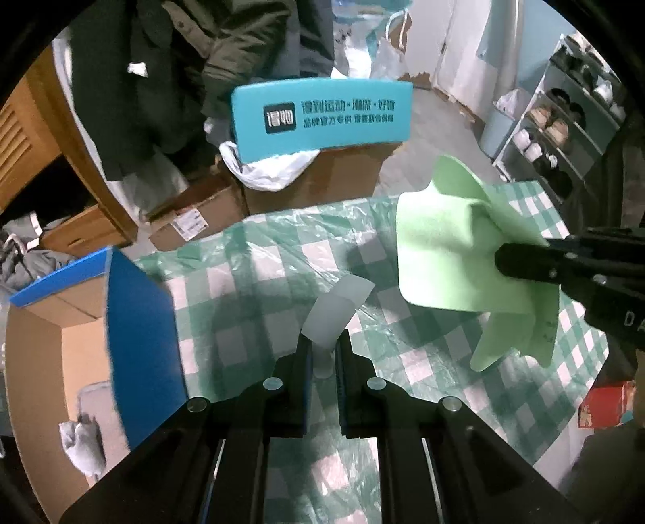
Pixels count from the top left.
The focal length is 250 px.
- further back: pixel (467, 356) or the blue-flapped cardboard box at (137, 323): Pixel (467, 356).
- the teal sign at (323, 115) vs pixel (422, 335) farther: The teal sign at (323, 115).
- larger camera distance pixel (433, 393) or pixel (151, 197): Pixel (151, 197).
